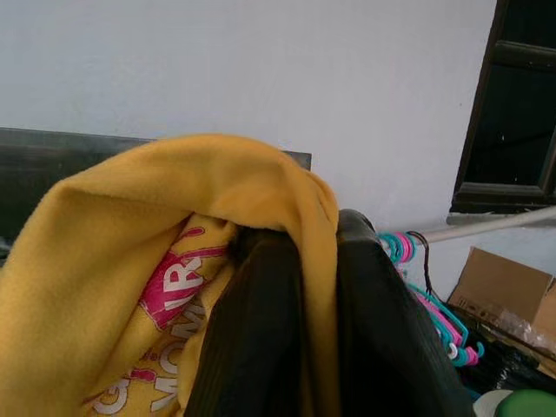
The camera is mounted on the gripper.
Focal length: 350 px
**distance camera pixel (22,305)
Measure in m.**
about 0.069m

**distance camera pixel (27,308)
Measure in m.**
about 0.069m

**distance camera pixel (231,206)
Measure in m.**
about 0.076m

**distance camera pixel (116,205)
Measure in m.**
about 0.075m

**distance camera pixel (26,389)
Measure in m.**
about 0.070m

